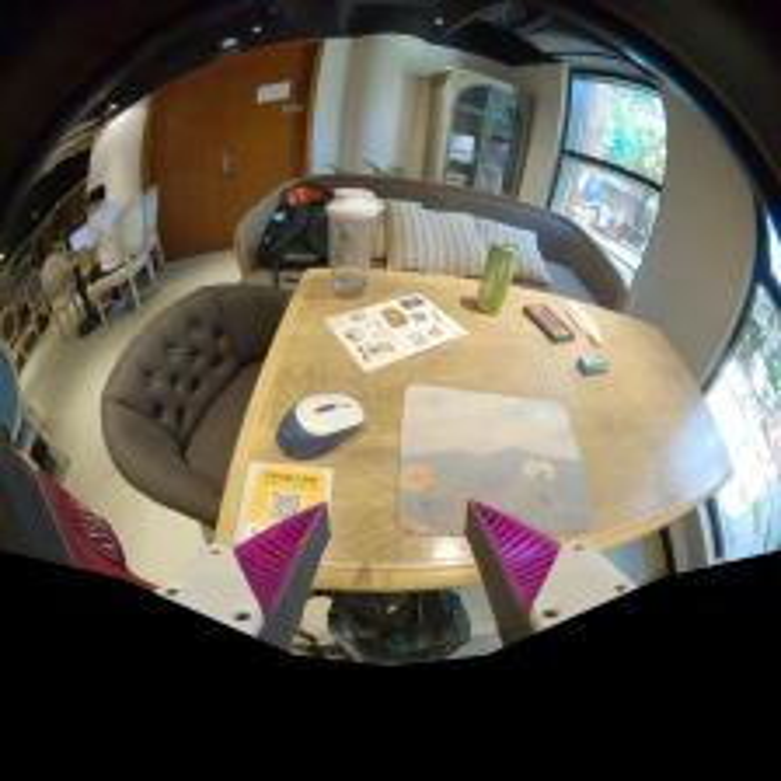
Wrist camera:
What's the z-distance of the wooden table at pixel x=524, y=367 from the camera? No need to be exact. Use a full sentence. -> The estimated depth of the wooden table from the camera is 49 cm.
How broad is the white mouse? No need to be exact. Tell me briefly. -> Width-wise, the white mouse comes in at 6 cm.
How far from the white mouse at pixel x=329, y=413 is the wooden table? No need to be exact. Use a full sentence. -> The distance separating the wooden table and the white mouse is roughly 34 cm.
Which is nearer to us in this shot, the grey sofa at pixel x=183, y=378 or the white mouse? Use a full sentence. -> Checking the grey sofa against the white mouse, the one with less depth is the white mouse.
Determine the length of the white mouse. No need to be exact. Use a full sentence. -> In the real world, the longest dimension of the white mouse is about 11 cm.
